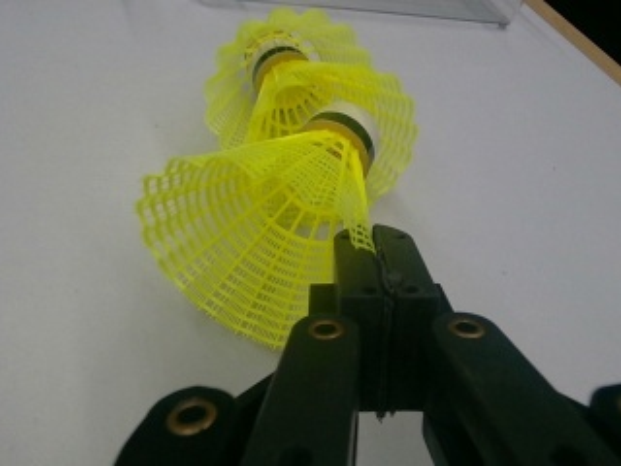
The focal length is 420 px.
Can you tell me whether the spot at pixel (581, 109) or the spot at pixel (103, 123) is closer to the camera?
The spot at pixel (103, 123).
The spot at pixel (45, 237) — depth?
14.0 cm.
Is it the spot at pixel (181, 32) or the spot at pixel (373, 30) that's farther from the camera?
The spot at pixel (373, 30).
